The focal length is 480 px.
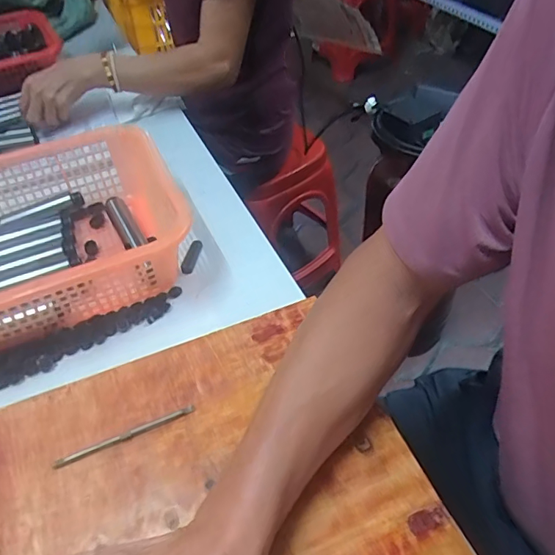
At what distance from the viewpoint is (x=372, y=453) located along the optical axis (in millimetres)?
378

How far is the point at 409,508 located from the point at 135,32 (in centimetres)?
114.8

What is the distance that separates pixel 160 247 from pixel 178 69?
419 mm

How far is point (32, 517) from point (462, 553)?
311 mm

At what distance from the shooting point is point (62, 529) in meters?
0.35

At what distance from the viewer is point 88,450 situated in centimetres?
39.2

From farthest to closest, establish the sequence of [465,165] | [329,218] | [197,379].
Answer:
1. [329,218]
2. [197,379]
3. [465,165]

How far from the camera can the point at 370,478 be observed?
14.44 inches

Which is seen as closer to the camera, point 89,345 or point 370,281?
point 370,281

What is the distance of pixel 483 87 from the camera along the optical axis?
272mm

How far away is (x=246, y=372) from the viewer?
1.430 ft

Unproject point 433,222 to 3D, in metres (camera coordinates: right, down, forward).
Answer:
(0.101, -0.036, 0.311)

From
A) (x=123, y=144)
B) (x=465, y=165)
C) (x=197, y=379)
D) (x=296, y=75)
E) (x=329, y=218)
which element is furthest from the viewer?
(x=329, y=218)

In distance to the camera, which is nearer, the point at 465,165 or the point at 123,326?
the point at 465,165

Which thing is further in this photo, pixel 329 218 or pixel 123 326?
pixel 329 218

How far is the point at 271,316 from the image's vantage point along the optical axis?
1.555ft

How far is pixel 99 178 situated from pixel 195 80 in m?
0.26

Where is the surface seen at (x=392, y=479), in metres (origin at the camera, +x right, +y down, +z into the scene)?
(0.087, 0.154, 0.365)

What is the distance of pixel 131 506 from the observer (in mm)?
365

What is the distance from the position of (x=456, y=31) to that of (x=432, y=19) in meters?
0.14

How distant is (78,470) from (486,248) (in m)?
0.34

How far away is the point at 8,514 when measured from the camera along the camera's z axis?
358mm

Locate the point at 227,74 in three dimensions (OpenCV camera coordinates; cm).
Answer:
(-8.2, -33.2, 78.6)
